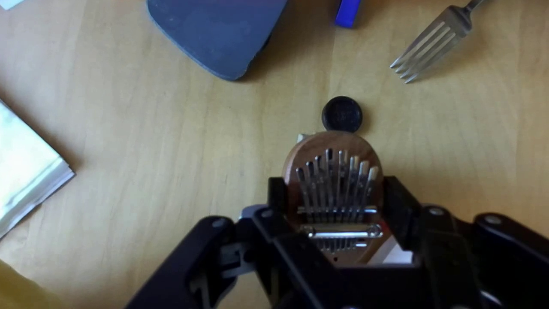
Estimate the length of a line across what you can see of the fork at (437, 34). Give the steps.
True size ≈ 2.6 cm
Endpoints: (428, 25), (451, 48)
Apparent size = √((451 - 428)² + (48 - 25)²) = 33 px
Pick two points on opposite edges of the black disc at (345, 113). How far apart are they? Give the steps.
True size ≈ 3.2 cm
Endpoints: (322, 111), (362, 116)
Apparent size = √((362 - 322)² + (116 - 111)²) = 40 px
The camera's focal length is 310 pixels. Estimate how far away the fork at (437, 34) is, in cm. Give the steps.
Distance from the camera = focal length × true size / apparent size = 310 × 2.6 / 33 = 24.4 cm
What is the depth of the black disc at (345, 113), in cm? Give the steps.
Distance from the camera = focal length × true size / apparent size = 310 × 3.2 / 40 = 24.8 cm
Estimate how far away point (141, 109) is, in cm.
23.3
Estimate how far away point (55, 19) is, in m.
0.233
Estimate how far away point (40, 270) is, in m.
0.210
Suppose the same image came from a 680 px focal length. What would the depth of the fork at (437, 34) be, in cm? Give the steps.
Distance from the camera = focal length × true size / apparent size = 680 × 2.6 / 33 = 53.6 cm
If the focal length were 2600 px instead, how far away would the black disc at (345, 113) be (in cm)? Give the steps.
Distance from the camera = focal length × true size / apparent size = 2600 × 3.2 / 40 = 208.0 cm
